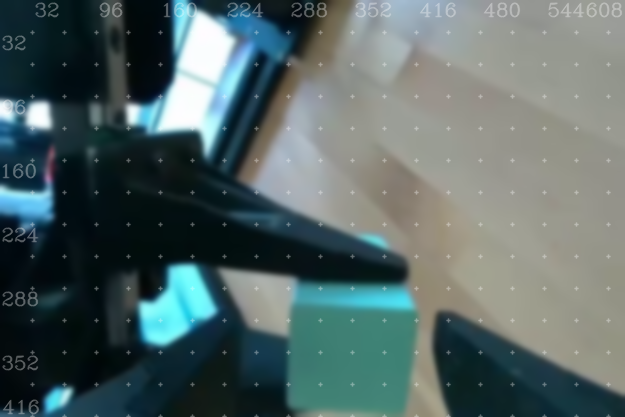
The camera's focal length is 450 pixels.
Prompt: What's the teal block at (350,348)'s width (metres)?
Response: approximately 0.029 metres

